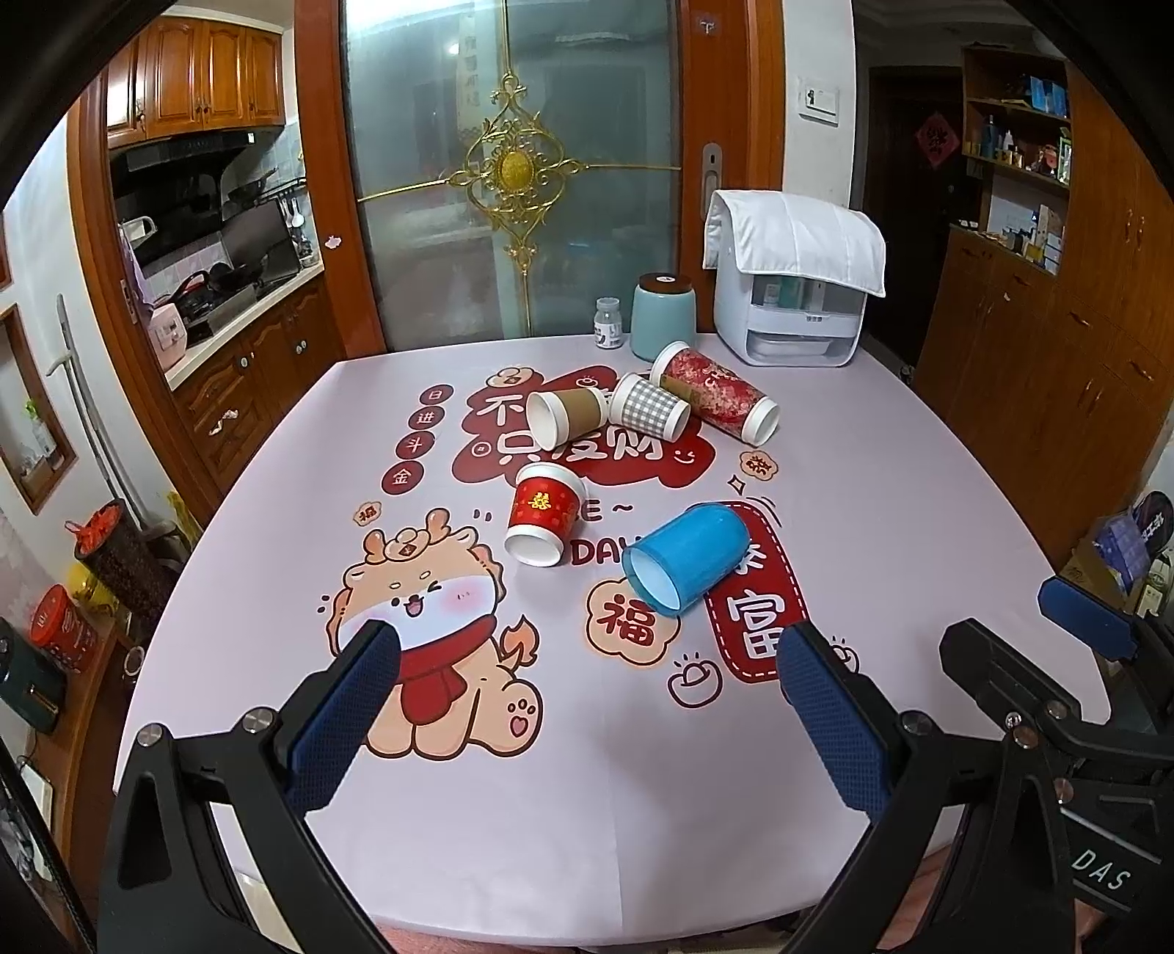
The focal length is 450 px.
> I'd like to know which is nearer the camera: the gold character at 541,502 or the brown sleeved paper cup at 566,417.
The closer one is the gold character.
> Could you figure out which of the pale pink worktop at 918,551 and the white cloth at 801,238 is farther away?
My answer is the white cloth.
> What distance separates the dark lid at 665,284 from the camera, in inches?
Close to 26.3 inches.
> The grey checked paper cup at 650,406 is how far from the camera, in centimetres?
Depth: 54.2 centimetres.
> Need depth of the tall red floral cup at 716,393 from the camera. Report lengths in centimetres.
54.9 centimetres or so.
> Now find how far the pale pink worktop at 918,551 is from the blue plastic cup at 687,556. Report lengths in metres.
Around 0.309 metres, point to point.
